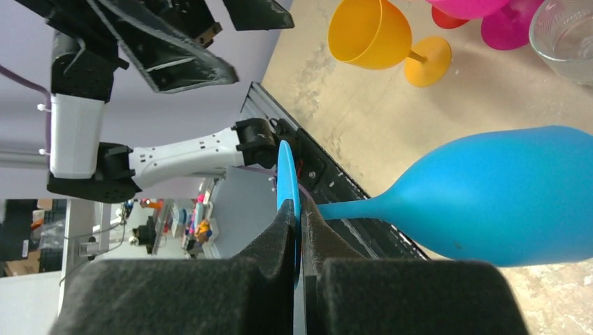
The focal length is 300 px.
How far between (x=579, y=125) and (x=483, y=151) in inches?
10.08

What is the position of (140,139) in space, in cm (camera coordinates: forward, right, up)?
(78.3, -41.8, 8.6)

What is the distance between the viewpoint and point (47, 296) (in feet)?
7.395

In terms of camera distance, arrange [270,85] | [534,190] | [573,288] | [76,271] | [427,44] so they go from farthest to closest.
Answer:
[76,271] > [270,85] > [427,44] > [573,288] > [534,190]

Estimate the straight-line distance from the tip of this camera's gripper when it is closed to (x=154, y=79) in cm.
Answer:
18.3

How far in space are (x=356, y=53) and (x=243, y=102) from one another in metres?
0.545

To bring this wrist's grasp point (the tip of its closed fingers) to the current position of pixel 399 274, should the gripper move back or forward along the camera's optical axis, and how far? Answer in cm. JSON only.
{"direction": "back", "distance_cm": 11.7}

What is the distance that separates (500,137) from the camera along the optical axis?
0.162m

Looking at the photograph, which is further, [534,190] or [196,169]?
[196,169]

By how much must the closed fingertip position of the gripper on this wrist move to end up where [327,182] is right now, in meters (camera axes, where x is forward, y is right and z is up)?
(0.447, 0.051, -0.005)

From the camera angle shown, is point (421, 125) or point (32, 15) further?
point (32, 15)

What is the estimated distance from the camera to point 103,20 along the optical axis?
0.221 m

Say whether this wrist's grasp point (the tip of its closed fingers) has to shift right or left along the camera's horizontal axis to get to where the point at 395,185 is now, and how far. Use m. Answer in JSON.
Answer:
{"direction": "right", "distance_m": 0.053}

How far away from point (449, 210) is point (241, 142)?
46.2 centimetres

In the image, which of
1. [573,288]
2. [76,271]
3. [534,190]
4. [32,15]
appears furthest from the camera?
[76,271]

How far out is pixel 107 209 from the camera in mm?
1102

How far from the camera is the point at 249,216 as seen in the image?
814 mm

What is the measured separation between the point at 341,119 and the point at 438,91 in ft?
0.625

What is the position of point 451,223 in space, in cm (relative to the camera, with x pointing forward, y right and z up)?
(14.8, 7.3, -2.5)

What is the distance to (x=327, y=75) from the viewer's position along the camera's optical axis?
0.619 m

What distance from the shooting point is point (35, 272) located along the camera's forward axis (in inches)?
97.06

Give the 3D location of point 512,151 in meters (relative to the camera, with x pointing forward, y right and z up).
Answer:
(0.152, 0.106, 0.011)

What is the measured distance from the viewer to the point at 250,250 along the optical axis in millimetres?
83

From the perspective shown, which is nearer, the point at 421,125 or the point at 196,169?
the point at 421,125

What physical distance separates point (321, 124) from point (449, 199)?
1.621 feet

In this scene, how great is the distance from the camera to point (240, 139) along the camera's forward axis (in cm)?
56.6

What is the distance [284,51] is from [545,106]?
0.560 m
